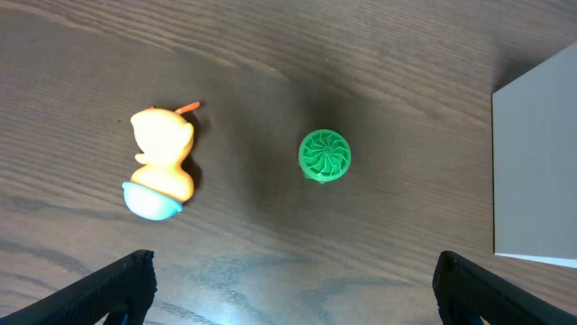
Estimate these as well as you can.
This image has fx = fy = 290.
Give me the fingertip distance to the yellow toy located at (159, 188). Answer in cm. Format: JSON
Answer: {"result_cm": 19.1}
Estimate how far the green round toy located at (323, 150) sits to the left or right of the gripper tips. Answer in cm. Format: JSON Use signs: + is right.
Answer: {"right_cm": 3.2}
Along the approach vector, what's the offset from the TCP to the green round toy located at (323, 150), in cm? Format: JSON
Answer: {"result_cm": 19.0}
